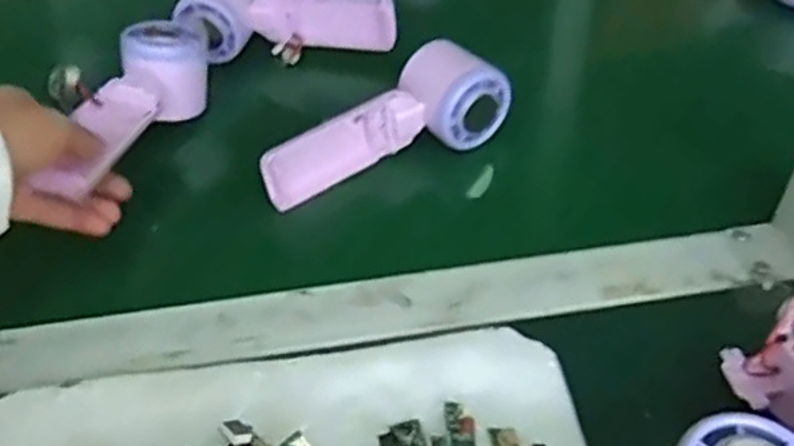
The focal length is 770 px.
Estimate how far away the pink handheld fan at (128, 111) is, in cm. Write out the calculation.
Edges: (186, 27), (77, 201)
Actual size: about 13.0 cm
Apparent size = sqrt((186 - 77)^2 + (201 - 27)^2) = 205 px
Distance from the camera = focal length * actual size / apparent size = 770 * 13.0 / 205 = 48.8 cm
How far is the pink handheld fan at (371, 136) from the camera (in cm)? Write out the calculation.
Edges: (260, 163), (509, 80)
Actual size: about 17.1 cm
Apparent size = sqrt((509 - 260)^2 + (163 - 80)^2) = 262 px
Distance from the camera = focal length * actual size / apparent size = 770 * 17.1 / 262 = 50.3 cm
